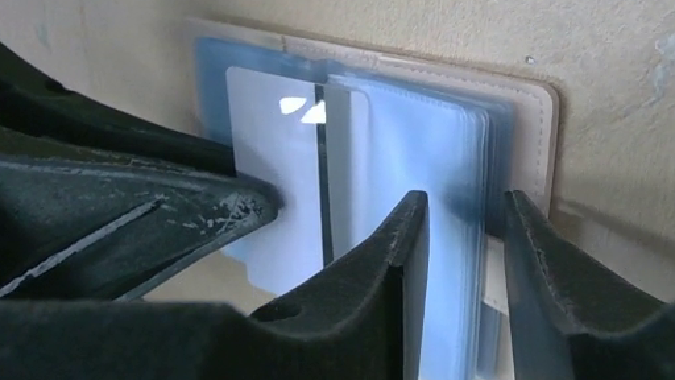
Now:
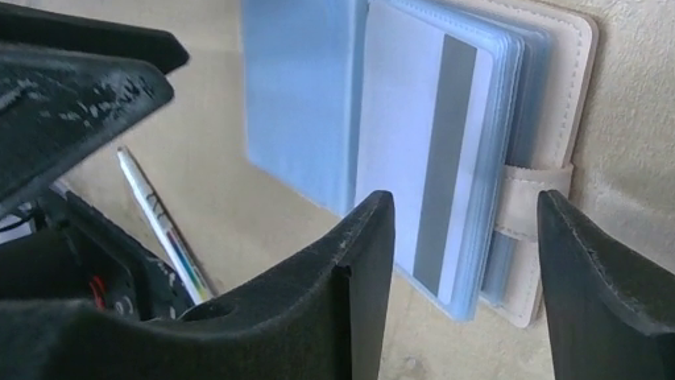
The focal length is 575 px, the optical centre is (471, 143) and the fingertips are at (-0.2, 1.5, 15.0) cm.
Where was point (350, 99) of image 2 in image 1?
[317, 190]
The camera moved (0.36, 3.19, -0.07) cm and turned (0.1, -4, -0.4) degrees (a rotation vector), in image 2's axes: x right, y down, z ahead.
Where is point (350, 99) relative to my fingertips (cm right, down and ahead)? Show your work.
Same point in image 1: (317, 190)
Lens distortion: small
With the camera's turn undone = (317, 190) rotated by (-0.1, 4, 0.4) degrees = (359, 189)
Shift in y = 189 - 99 = 90 px
Pixels from centre = 189 - 143 = 46 px
Depth = (focal length * move down - pixels from centre * move ahead) / shift = (575 * 3.19 - 46 * (-0.07)) / 90 = (1834.25 - (-3.22)) / 90 = 1837.47 / 90 = 20.4 cm
Right of the camera = (x - centre x) * depth / focal length = (350 - 471) * 20.4 / 575 = -4.3 cm
Down from the camera = (y - centre y) * depth / focal length = (99 - 143) * 20.4 / 575 = -1.6 cm
Offset = (right, down, depth) - fingertips = (-4.3, -1.6, 20.4) - (-0.2, 1.5, 15.0) = (-4.1, -3.1, 5.4) cm
Would closing now pinch that exact spot? no
